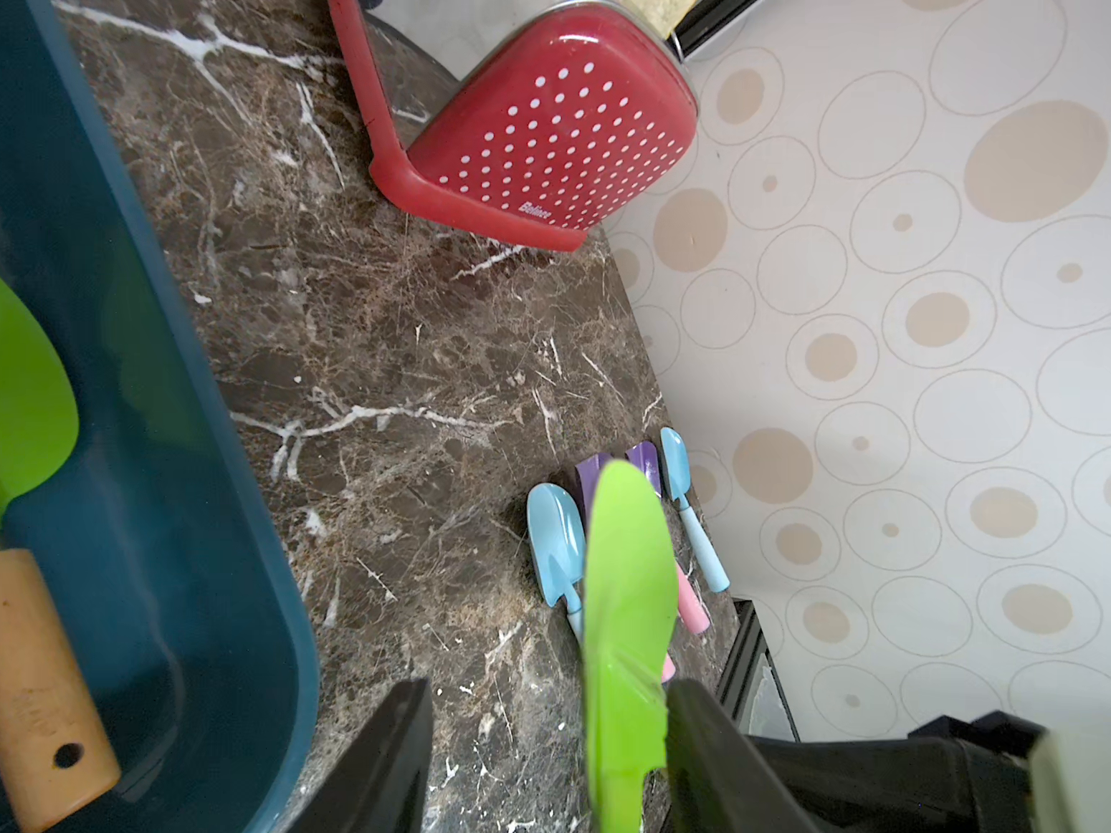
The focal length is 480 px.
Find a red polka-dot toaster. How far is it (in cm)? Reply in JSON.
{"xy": [569, 120], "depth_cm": 33.5}
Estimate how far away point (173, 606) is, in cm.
19.6
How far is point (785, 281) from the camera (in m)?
0.642
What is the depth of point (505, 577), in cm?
35.8
